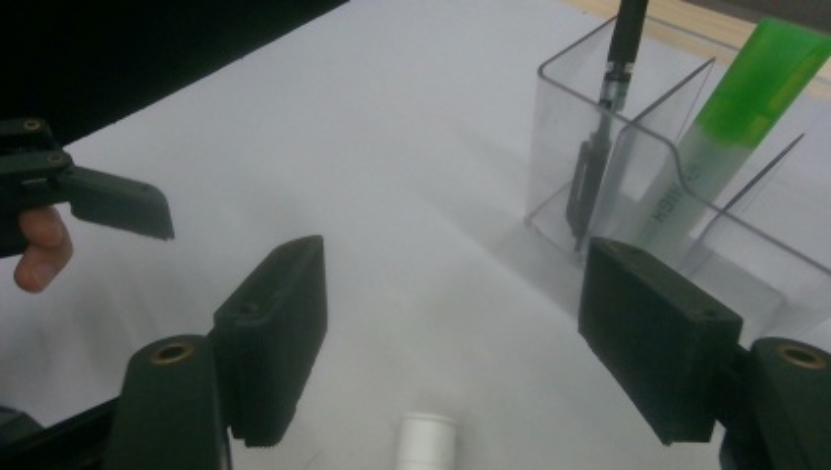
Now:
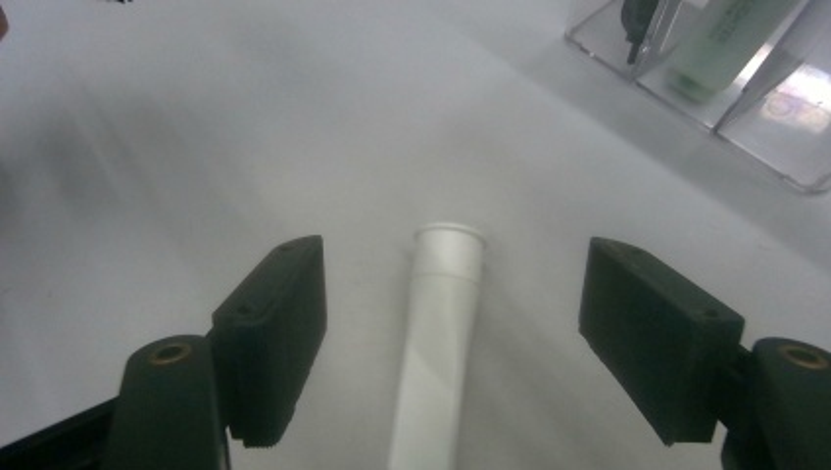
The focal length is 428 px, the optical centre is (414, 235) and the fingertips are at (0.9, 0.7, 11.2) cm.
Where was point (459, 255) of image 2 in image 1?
[435, 444]
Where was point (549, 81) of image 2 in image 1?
[513, 261]
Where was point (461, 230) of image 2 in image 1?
[437, 420]
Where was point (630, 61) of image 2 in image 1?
[576, 250]
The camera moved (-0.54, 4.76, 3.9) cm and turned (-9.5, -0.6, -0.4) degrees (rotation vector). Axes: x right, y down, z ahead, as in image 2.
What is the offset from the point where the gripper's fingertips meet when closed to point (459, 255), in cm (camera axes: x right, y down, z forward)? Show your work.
In image 1: (435, 444)
Lens distortion: small
With the camera's turn undone = (435, 444) rotated by (9.5, 0.6, 0.4) degrees = (437, 362)
Shift in y = 362 − 255 = 107 px
Pixels from centre = 362 − 235 = 127 px
Depth = (focal length × move down − pixels from centre × move ahead) / shift = (428 × 4.76 − 127 × 3.9) / 107 = (2037.28 − 495.3) / 107 = 1541.98 / 107 = 14.4 cm
Right of the camera = (x − centre x) × depth / focal length = (459 − 414) × 14.4 / 428 = 1.5 cm
Down from the camera = (y − centre y) × depth / focal length = (255 − 235) × 14.4 / 428 = 0.7 cm
From the fingertips = (right, down, depth) − fingertips = (1.5, 0.7, 14.4) − (0.9, 0.7, 11.2) = (0.6, 0.0, 3.2) cm
If I closed now, would that point be between the fingertips? no
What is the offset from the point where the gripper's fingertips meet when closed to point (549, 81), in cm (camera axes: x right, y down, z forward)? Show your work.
In image 1: (513, 261)
Lens distortion: small
With the camera's turn undone = (513, 261) rotated by (9.5, 0.6, 0.4) degrees = (518, 191)
Shift in y = 191 − 81 = 110 px
Pixels from centre = 191 − 235 = -44 px
Depth = (focal length × move down − pixels from centre × move ahead) / shift = (428 × 4.76 − (-44) × 3.9) / 110 = (2037.28 − (-171.6)) / 110 = 2208.88 / 110 = 20.1 cm
Right of the camera = (x − centre x) × depth / focal length = (549 − 414) × 20.1 / 428 = 6.3 cm
Down from the camera = (y − centre y) × depth / focal length = (81 − 235) × 20.1 / 428 = -7.2 cm
From the fingertips = (right, down, depth) − fingertips = (6.3, -7.2, 20.1) − (0.9, 0.7, 11.2) = (5.4, -7.9, 8.9) cm
If I closed now, would that point be between the fingertips? no
